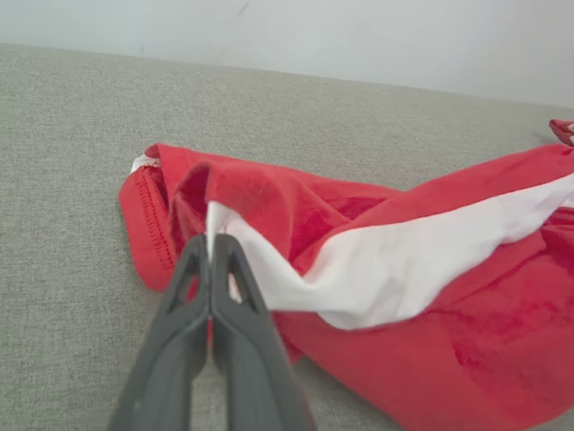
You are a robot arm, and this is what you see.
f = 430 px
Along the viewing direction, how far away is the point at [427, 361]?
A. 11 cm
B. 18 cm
B
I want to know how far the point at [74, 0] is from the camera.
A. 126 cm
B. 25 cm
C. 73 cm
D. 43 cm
D
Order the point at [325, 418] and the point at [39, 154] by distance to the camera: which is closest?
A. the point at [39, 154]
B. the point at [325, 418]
B
